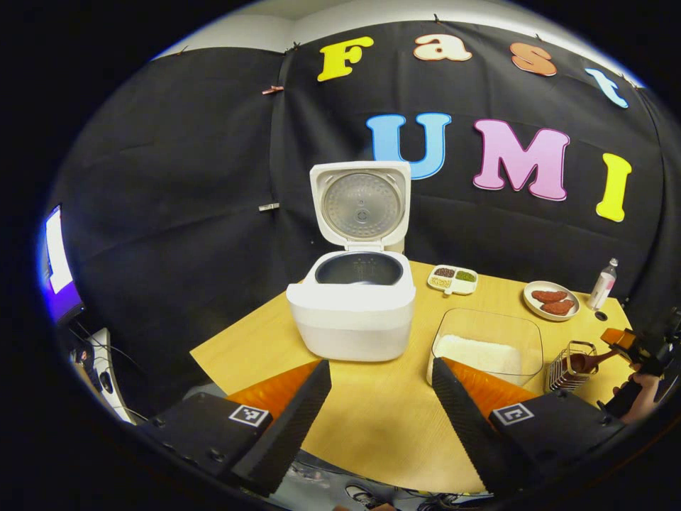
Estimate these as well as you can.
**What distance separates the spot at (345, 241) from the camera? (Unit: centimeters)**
about 60.1 centimeters

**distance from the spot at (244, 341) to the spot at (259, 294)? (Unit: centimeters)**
about 62.8 centimeters

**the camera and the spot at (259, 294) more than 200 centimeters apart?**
no

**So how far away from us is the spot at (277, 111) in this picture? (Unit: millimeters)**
about 878 millimeters

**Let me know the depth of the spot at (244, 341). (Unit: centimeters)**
about 50.4 centimeters

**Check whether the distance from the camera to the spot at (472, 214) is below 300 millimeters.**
no

